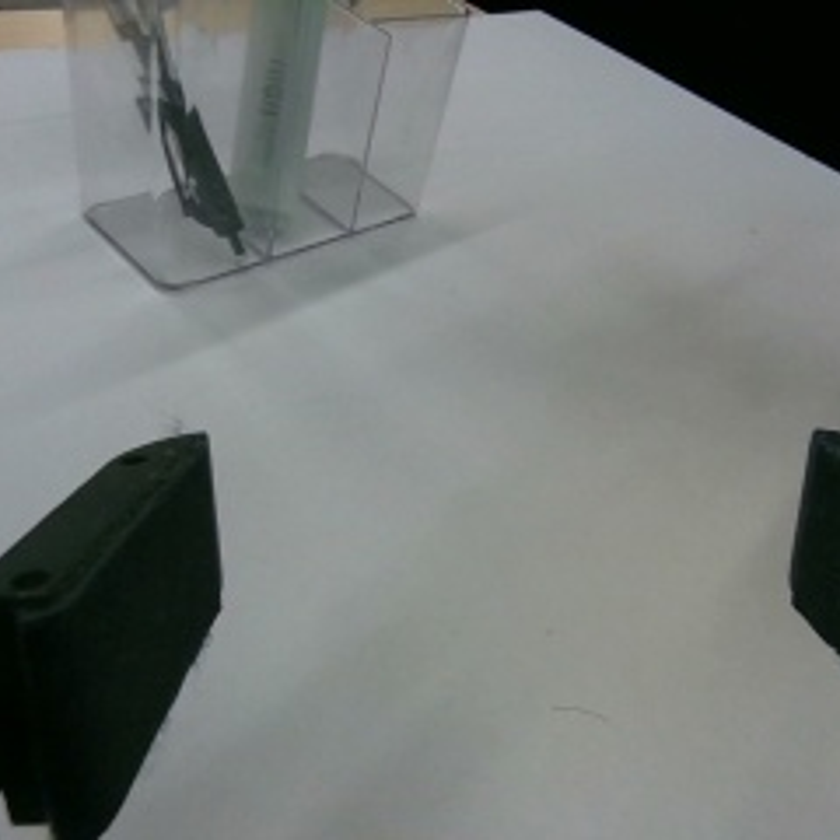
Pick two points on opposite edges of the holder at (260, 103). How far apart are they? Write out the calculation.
Actual size ≈ 13.3 cm
Edges: (78, 143), (435, 143)
Apparent size = 435 - 78 = 357 px
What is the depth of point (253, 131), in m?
0.238
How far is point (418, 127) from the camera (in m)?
0.297
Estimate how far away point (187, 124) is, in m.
0.220
